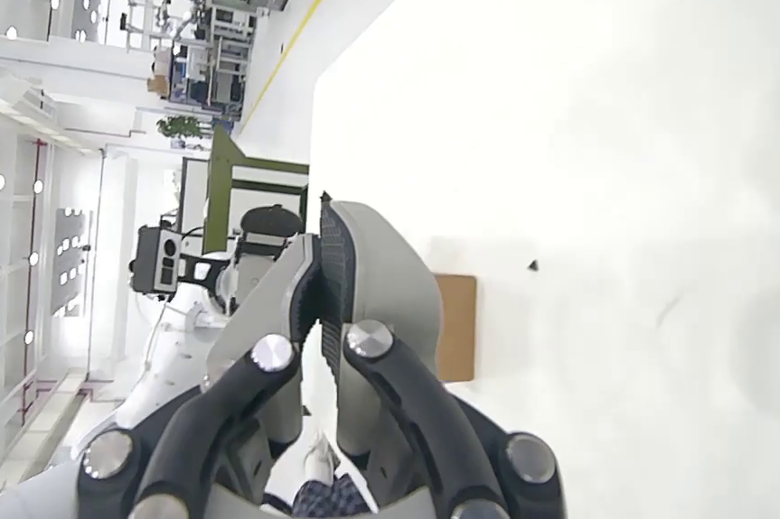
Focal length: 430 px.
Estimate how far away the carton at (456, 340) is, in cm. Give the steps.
Actual size ≈ 8.3 cm
Opposite edges: (456, 274), (456, 382)
Size in pixels = 382 - 274 = 108 px
Depth = focal length · actual size / size in pixels = 430 · 8.3 / 108 = 33.0 cm
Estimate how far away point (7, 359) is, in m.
5.86
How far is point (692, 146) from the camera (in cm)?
18.7
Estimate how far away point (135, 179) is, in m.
6.35
